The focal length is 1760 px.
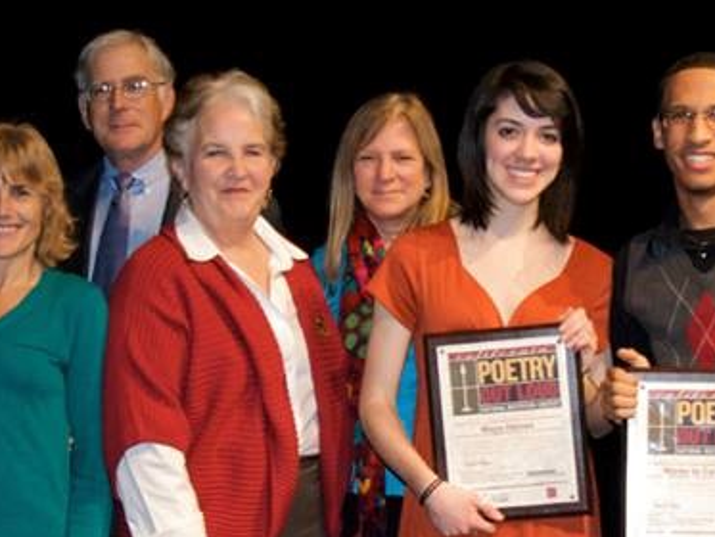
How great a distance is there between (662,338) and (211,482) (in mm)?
866

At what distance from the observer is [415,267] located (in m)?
3.26

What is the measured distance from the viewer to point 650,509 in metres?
3.09

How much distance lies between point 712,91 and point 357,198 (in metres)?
0.88

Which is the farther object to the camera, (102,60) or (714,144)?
(102,60)

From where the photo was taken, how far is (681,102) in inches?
124

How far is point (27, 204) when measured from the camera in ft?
11.0

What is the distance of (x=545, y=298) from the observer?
3220mm

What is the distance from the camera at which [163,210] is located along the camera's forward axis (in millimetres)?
3949

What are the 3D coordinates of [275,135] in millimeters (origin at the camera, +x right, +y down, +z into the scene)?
(-157, -255, 3408)

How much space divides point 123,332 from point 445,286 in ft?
1.98

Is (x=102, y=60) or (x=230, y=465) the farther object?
(x=102, y=60)

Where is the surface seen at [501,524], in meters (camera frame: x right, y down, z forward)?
(0.26, 0.46, 3.14)

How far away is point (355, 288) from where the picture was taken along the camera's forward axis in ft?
12.1

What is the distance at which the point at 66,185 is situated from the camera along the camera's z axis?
3986 millimetres

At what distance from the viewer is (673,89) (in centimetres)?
317

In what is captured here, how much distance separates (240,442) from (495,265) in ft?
1.88

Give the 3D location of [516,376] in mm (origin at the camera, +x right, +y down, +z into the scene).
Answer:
(285, 194, 3134)

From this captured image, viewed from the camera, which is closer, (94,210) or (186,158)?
(186,158)

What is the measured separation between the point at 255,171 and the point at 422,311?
1.36 feet

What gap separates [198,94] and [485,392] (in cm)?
79
